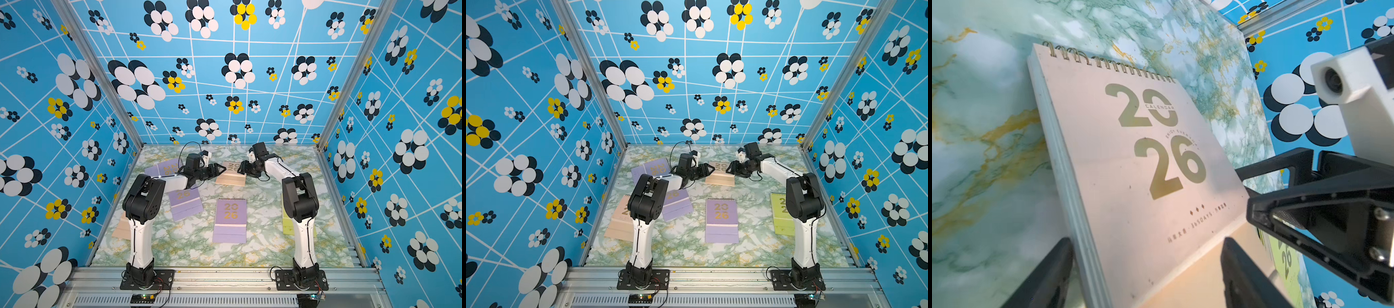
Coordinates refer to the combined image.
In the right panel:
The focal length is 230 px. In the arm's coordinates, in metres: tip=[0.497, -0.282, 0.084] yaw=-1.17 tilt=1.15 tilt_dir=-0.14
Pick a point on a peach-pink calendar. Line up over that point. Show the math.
Peach-pink calendar: at (1124, 159)
Going straight down, the gripper lands at: (1125, 248)
Offset right in the picture ≈ 0.008 m
Offset up in the picture ≈ 0.042 m
Picture right, in the arm's axes = (cos(yaw), sin(yaw)) = (cos(-1.17), sin(-1.17)) = (0.390, -0.921)
Picture up, in the arm's axes = (-sin(yaw), cos(yaw)) = (0.921, 0.390)
Move = offset right × picture right + offset up × picture up = 0.008 × (0.390, -0.921) + 0.042 × (0.921, 0.390) = (0.042, 0.009) m
Goal = tip + move = (0.497, -0.282) + (0.042, 0.009) = (0.539, -0.273) m
Distance to move = √(0.042² + 0.009²) = 0.043 m
Already lined up (within 0.02 m)? 0.043 ≥ 0.02, so no
